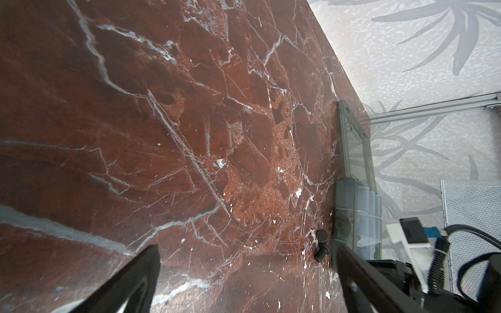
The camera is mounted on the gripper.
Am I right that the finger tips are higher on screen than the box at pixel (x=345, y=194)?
No
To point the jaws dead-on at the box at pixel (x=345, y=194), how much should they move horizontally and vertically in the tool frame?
Right by 223 millimetres and down by 176 millimetres
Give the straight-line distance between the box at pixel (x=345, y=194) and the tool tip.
Approximately 390 millimetres
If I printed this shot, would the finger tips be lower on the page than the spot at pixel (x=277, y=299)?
No
